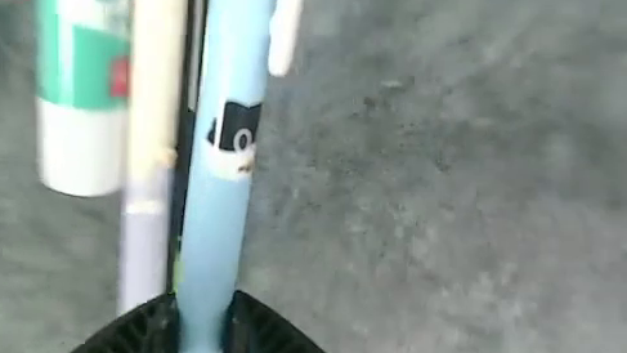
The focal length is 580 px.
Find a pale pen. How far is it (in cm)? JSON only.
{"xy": [148, 66], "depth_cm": 13.4}
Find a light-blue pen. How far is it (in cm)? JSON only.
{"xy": [216, 168], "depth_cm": 11.5}
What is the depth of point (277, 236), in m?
0.166
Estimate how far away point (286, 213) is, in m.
0.162
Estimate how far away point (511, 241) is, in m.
0.161
